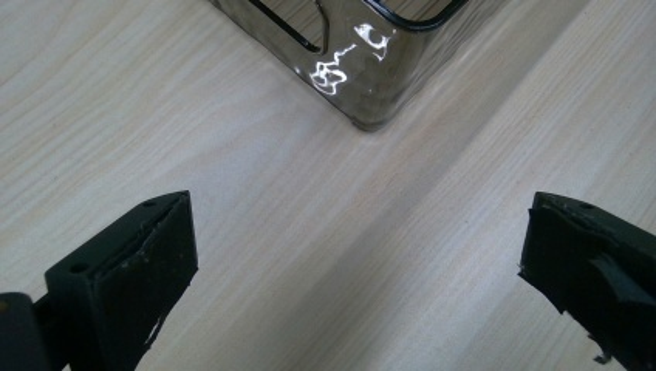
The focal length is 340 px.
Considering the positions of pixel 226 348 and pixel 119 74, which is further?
pixel 119 74

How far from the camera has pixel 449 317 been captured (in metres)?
0.15

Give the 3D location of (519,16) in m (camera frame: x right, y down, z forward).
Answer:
(0.109, -0.097, 0.190)

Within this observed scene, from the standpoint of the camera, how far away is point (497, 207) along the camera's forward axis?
16.1 centimetres

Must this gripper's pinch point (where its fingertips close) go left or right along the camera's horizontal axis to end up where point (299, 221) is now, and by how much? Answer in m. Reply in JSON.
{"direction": "left", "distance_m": 0.023}

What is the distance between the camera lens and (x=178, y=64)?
0.573 ft

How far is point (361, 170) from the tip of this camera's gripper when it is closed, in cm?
5.2

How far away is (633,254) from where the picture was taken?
0.201ft

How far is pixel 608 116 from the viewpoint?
176mm

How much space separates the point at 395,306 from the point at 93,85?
183 mm

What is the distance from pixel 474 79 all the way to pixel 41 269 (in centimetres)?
22.7

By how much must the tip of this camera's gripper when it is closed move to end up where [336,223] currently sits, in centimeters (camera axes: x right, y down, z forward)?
(-0.6, 1.0, 4.3)

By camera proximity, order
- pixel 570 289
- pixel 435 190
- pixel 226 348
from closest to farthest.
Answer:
pixel 570 289
pixel 226 348
pixel 435 190

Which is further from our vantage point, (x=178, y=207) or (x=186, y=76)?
(x=186, y=76)

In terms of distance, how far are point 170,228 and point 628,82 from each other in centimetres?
23.6

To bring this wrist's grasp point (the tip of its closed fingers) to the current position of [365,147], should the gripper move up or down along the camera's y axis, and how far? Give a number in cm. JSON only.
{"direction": "up", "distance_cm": 2.6}

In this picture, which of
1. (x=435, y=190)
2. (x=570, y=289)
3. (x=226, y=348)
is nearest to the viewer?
(x=570, y=289)

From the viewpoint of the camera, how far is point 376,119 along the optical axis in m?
0.15

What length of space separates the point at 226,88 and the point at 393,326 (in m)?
0.14

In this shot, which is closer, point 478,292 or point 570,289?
point 570,289

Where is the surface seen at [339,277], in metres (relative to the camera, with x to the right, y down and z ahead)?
(0.005, 0.041, 0.150)

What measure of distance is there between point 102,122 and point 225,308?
0.11m

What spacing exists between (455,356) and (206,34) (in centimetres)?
19.9

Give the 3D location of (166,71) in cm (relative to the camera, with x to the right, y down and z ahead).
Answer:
(-8.4, -5.9, 17.3)

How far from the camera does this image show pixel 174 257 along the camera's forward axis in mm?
79

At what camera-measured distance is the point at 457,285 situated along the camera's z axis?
151 millimetres

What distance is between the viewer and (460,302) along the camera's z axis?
149 mm
